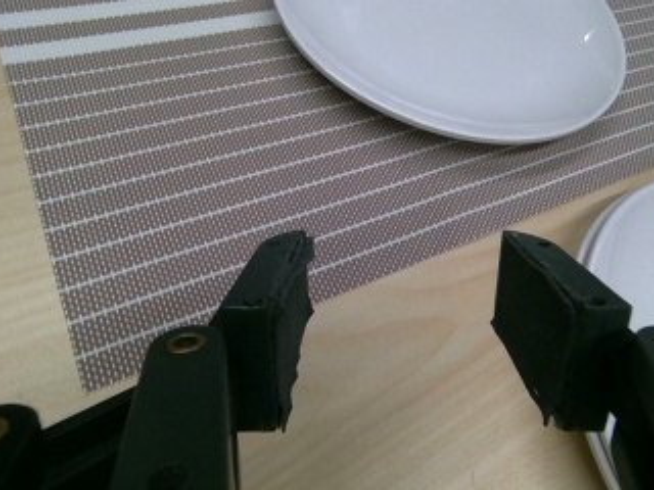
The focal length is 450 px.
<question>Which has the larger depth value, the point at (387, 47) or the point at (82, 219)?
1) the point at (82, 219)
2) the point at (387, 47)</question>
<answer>2)</answer>
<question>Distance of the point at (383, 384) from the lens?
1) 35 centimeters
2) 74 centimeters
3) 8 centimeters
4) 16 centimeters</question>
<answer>4)</answer>
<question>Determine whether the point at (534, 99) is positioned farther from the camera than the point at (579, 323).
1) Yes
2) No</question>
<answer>1)</answer>
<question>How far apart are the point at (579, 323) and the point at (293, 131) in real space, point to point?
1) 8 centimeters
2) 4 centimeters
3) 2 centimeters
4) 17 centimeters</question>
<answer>4)</answer>
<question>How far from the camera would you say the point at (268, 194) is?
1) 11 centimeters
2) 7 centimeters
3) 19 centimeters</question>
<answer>3)</answer>
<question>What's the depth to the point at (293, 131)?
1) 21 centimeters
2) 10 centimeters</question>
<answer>1)</answer>
